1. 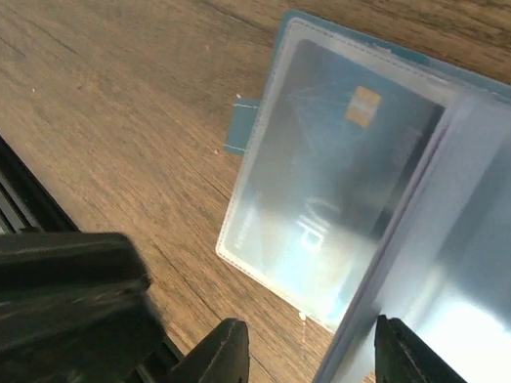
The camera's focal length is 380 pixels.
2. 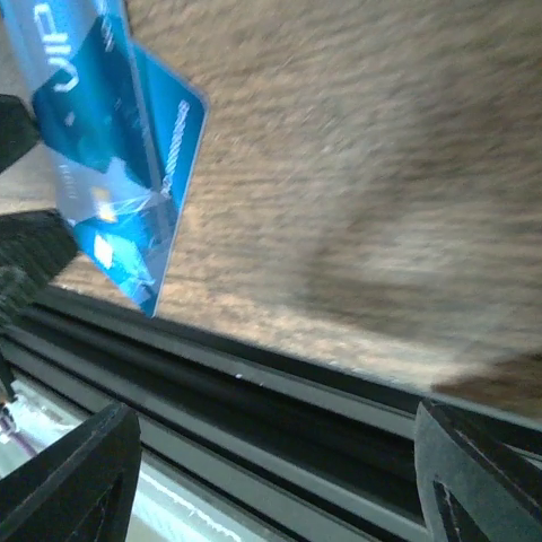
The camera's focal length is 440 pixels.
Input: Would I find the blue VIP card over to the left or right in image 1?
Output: right
